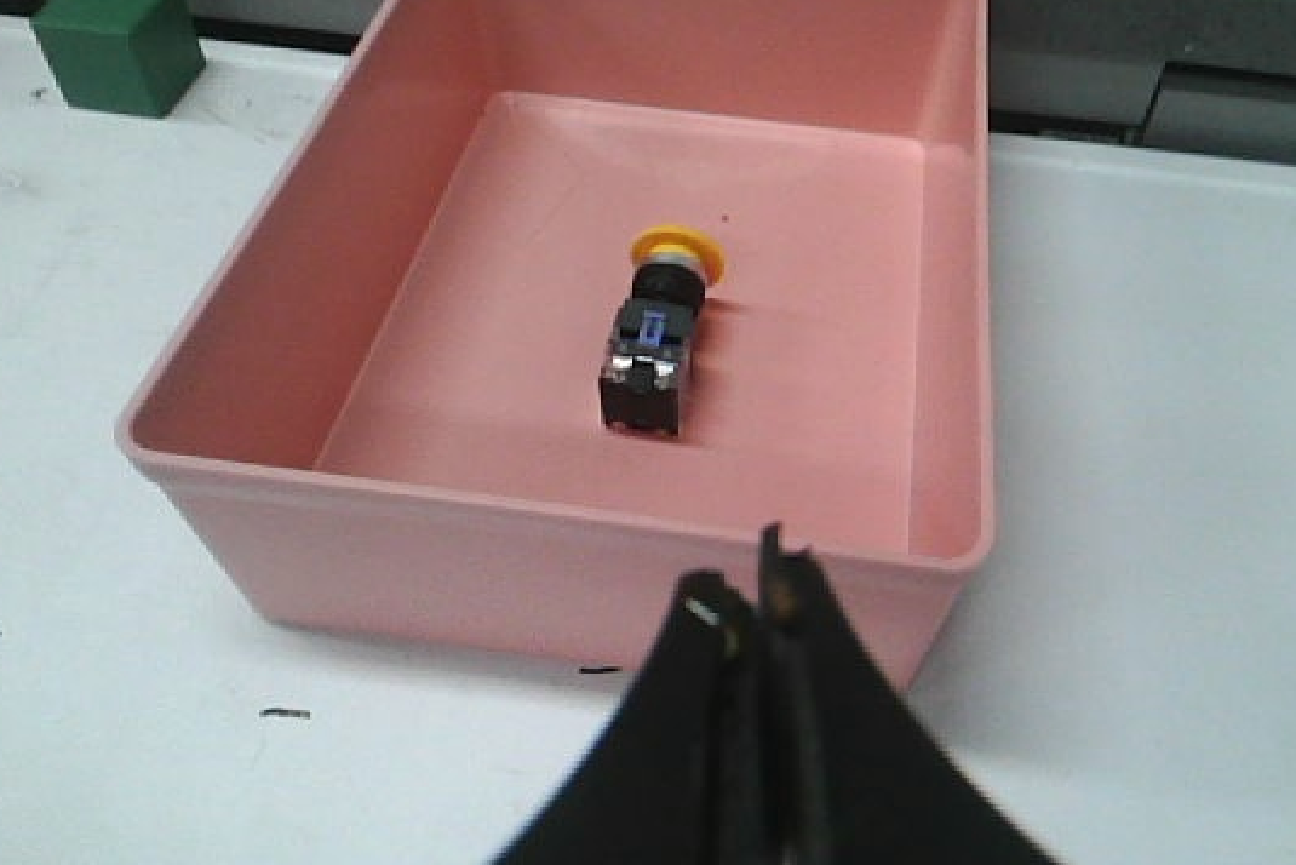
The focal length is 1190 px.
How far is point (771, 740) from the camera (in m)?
0.091
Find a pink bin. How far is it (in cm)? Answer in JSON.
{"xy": [364, 415], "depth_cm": 45.4}
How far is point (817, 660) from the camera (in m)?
0.092
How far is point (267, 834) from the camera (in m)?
0.356
